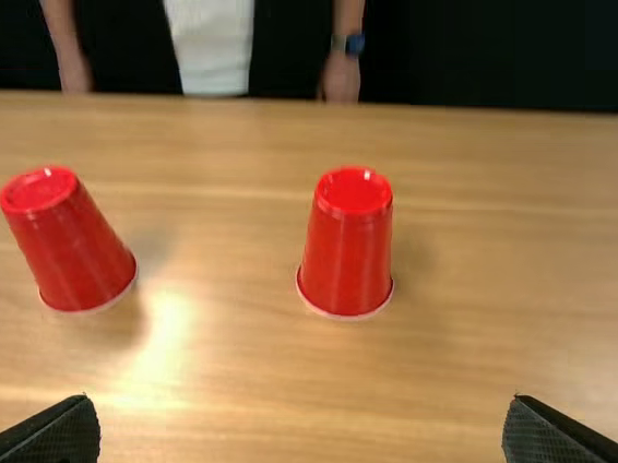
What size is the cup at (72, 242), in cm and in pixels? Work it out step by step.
Real span ≈ 13.4 cm
Endpoints: (39, 169), (101, 307)
Apparent span = sqrt((101 - 39)^2 + (307 - 169)^2) = 151 px
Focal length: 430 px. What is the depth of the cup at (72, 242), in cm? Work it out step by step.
Depth = focal length * real span / apparent span = 430 * 13.4 / 151 = 38.2 cm
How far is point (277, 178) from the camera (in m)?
0.54
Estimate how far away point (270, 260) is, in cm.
44.2
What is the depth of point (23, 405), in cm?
33.9
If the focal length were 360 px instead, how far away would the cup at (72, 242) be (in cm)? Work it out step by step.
Depth = focal length * real span / apparent span = 360 * 13.4 / 151 = 31.9 cm
